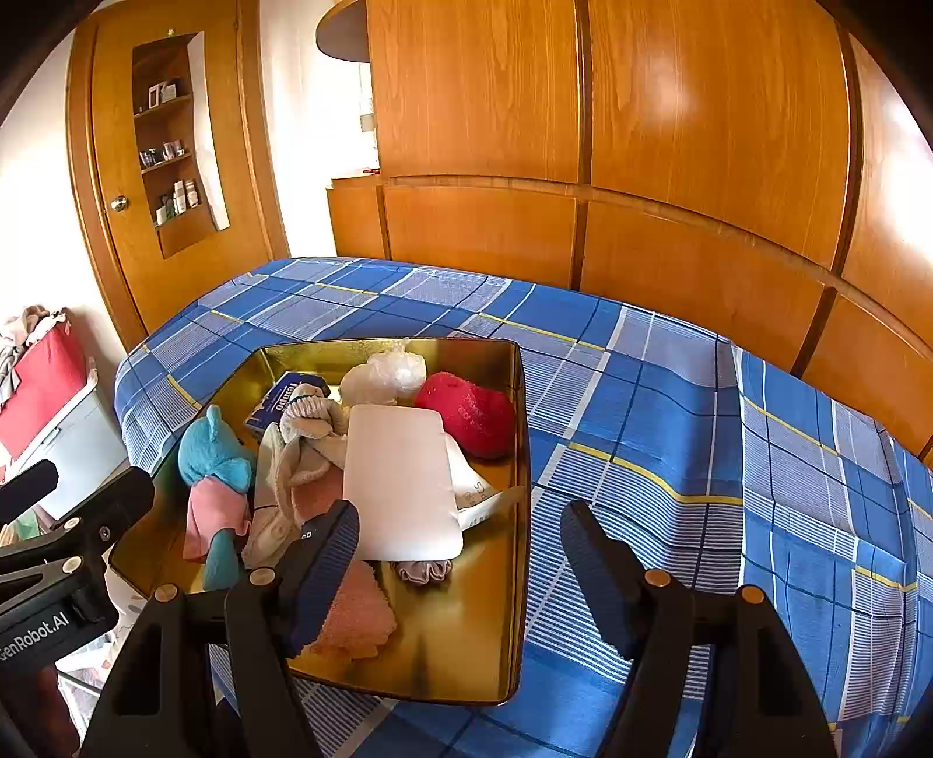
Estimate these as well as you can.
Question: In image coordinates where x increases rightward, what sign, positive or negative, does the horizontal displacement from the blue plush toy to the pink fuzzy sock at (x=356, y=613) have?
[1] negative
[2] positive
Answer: 2

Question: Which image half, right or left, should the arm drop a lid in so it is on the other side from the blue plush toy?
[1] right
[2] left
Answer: 1

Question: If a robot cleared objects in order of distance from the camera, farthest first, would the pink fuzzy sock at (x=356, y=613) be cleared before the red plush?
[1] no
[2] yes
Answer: 1

